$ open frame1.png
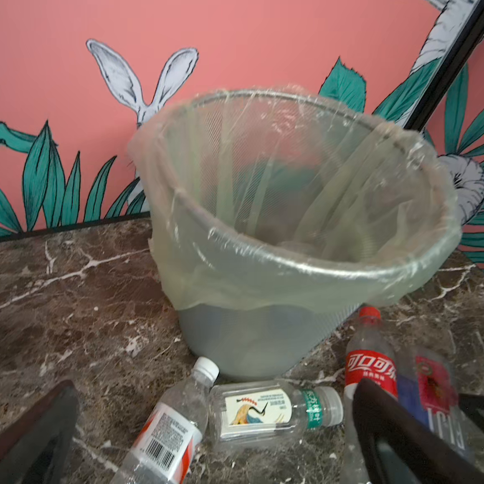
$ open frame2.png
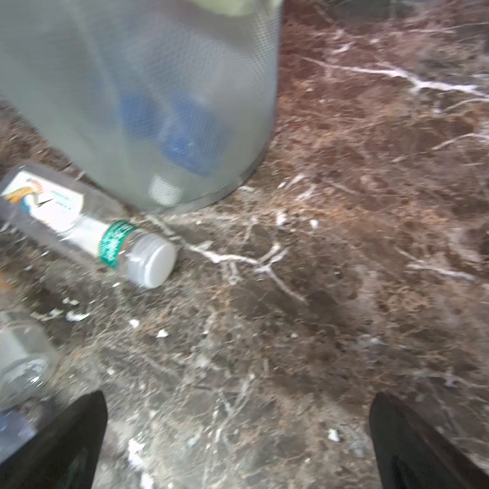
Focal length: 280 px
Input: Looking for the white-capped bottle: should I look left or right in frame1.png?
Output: left
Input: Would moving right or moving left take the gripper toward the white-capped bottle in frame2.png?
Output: left
